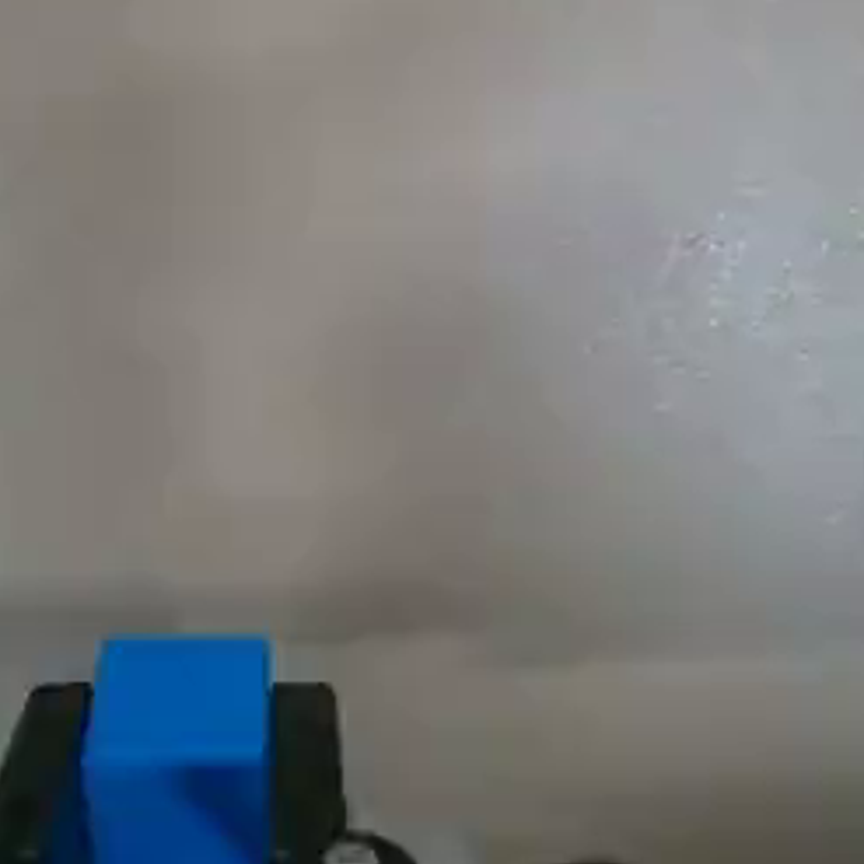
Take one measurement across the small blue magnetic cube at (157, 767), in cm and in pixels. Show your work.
Physical span ≈ 1.7 cm
Edge pixels: (85, 766), (267, 769)
Span in the image = √((267 − 85)² + (769 − 766)²) = 182 px
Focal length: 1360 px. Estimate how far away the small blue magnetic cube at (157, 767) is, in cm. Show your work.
Distance = focal length × physical span ÷ span in the image = 1360 × 1.7 ÷ 182 = 12.7 cm
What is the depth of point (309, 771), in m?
0.127
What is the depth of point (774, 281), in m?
0.175
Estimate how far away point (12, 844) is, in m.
0.115
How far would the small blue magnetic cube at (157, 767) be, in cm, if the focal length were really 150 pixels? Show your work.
Distance = focal length × physical span ÷ span in the image = 150 × 1.7 ÷ 182 = 1.4 cm
